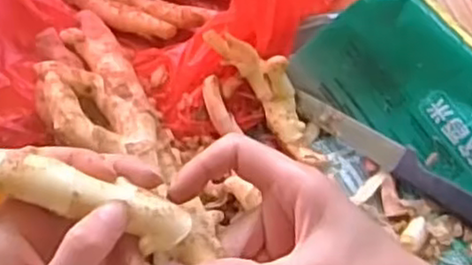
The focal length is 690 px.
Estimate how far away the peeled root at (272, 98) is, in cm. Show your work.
Edge pixels: (224, 32), (321, 165)
Real size ~ 10.9 cm
Size in pixels = sqrt((321 - 224)**2 + (165 - 32)**2) = 165 px
Distance = focal length * real size / size in pixels = 690 * 10.9 / 165 = 45.6 cm
